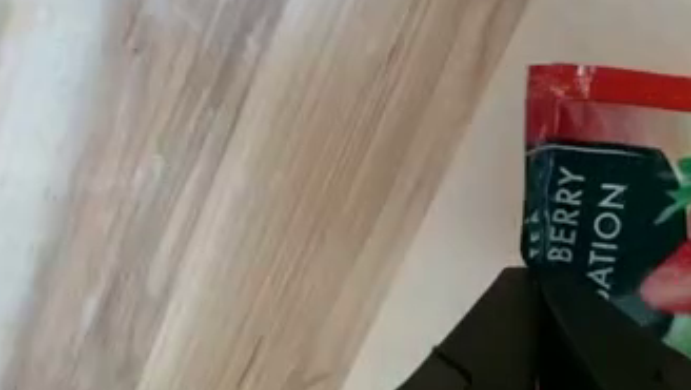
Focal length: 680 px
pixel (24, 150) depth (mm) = 156
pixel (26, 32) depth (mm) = 148
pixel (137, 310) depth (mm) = 164
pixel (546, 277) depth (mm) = 98
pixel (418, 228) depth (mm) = 150
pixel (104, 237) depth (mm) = 160
